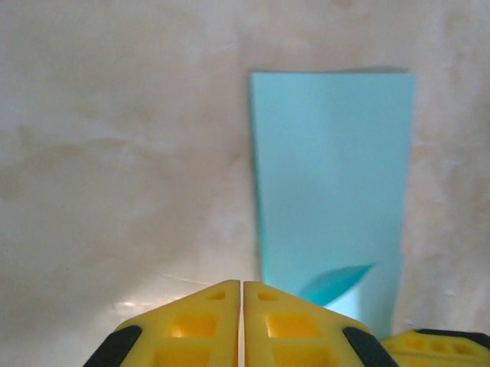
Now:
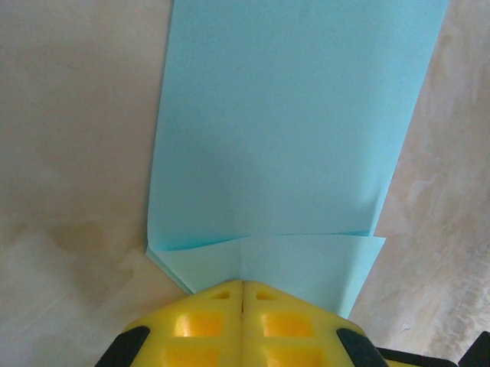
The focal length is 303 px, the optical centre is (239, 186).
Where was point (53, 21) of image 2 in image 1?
[259, 53]
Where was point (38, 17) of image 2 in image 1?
[254, 52]
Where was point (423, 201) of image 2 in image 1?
[454, 178]
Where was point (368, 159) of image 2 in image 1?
[410, 137]
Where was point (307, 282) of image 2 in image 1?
[372, 224]
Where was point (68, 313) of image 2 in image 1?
[248, 211]
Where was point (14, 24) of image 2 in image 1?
[246, 56]
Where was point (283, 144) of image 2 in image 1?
[357, 122]
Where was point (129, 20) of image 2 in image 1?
[287, 51]
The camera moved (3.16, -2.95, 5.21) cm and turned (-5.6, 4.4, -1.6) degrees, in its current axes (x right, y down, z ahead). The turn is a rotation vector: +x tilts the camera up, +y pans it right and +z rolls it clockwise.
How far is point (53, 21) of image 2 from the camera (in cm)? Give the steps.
In image 1: (259, 53)
Lens distortion: small
Corrected for the turn = (259, 53) rotated by (5.6, -4.4, 1.6) degrees = (240, 17)
Disparity in x = 240 - 53 = 187 px
Pixels from centre = 240 - 239 = 1 px
Depth = (focal length * move right - pixels from centre * move ahead) / disparity = (303 * 3.16 - 1 * 5.21) / 187 = (957.48 - 5.21) / 187 = 952.27 / 187 = 5.1 cm
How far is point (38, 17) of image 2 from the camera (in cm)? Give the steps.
In image 1: (254, 52)
Lens distortion: small
Corrected for the turn = (254, 52) rotated by (5.6, -4.4, 1.6) degrees = (235, 15)
Disparity in x = 235 - 38 = 197 px
Pixels from centre = 235 - 239 = -4 px
Depth = (focal length * move right - pixels from centre * move ahead) / disparity = (303 * 3.16 - (-4) * 5.21) / 197 = (957.48 - (-20.84)) / 197 = 978.32 / 197 = 5.0 cm
